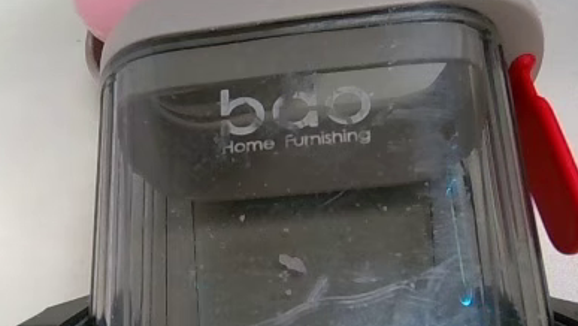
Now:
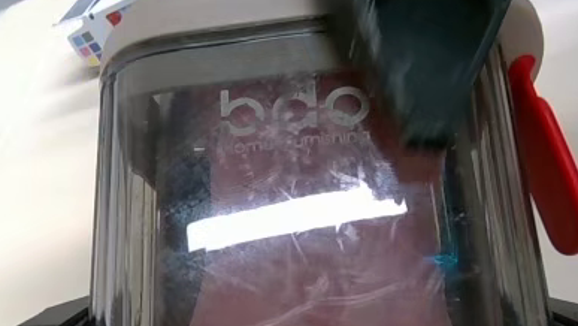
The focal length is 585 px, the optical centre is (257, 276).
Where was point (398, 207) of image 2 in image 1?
moved
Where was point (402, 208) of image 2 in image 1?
moved
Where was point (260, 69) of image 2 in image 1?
moved
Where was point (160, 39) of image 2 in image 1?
moved
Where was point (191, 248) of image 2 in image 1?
moved
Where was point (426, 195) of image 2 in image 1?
moved
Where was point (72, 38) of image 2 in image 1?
out of view
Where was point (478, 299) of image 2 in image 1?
moved
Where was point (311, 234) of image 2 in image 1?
moved
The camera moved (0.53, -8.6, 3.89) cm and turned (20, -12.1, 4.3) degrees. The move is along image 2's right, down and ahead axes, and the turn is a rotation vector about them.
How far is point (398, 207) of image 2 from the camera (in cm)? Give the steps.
Match in image 1: it moved, so can't triangulate
Depth ≈ 8.1 cm
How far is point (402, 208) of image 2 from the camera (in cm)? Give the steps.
Match in image 1: it moved, so can't triangulate
Depth ≈ 8.0 cm
